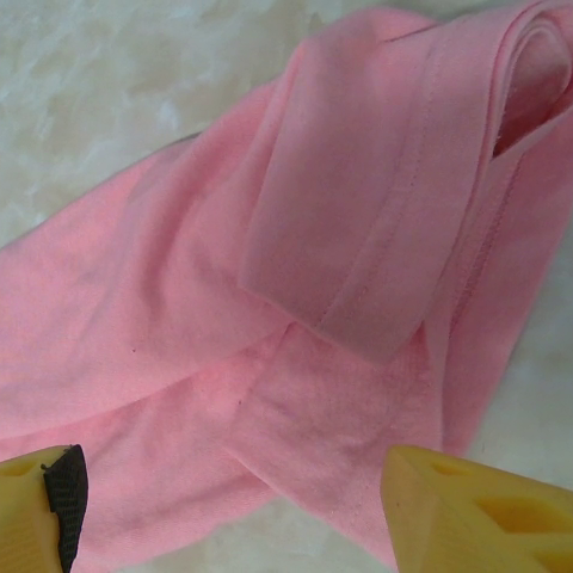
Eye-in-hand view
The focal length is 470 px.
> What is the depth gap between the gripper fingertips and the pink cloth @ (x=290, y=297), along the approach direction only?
The pink cloth @ (x=290, y=297) is 5.7 centimetres ahead.
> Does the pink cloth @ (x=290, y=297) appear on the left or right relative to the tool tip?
Confirmed: right.
